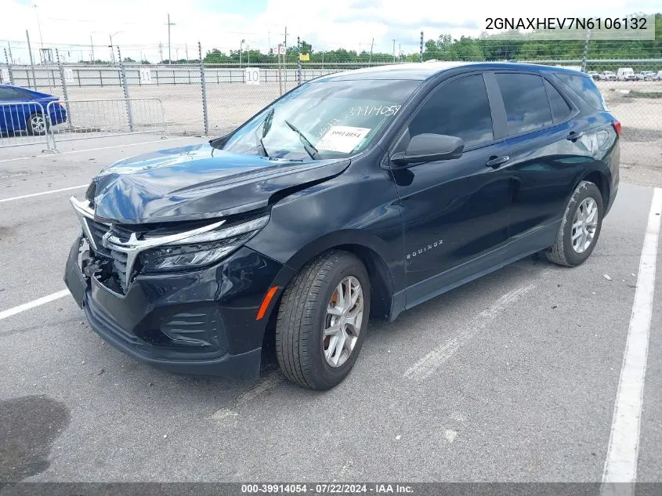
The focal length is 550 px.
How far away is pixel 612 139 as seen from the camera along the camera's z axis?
515cm

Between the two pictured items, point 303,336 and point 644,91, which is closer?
point 303,336

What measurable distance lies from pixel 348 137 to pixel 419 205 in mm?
616

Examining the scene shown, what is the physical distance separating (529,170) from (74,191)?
6617mm

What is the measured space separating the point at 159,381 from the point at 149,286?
0.87m

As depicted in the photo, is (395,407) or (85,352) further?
(85,352)

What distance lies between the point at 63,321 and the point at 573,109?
4514 millimetres

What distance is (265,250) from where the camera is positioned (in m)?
2.69

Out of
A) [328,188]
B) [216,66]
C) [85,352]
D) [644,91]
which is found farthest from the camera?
[644,91]

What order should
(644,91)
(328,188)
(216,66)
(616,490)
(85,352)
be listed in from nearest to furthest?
(616,490)
(328,188)
(85,352)
(216,66)
(644,91)

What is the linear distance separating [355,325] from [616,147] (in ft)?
11.6

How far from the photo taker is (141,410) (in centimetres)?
299

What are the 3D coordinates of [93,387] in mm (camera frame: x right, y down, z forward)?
(-1369, 804, 3193)

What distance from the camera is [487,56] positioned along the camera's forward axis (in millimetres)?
16938

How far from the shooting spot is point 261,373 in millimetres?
3332

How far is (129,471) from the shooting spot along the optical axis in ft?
8.33

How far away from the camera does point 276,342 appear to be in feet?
9.55

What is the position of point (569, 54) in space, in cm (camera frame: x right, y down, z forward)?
(706, -572, 1636)

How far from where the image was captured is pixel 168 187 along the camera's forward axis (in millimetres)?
2871

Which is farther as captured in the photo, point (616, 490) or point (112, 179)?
point (112, 179)

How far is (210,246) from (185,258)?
0.44ft

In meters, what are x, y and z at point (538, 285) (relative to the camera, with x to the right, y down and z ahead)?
(1.77, 0.32, 4.71)

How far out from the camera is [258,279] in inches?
105
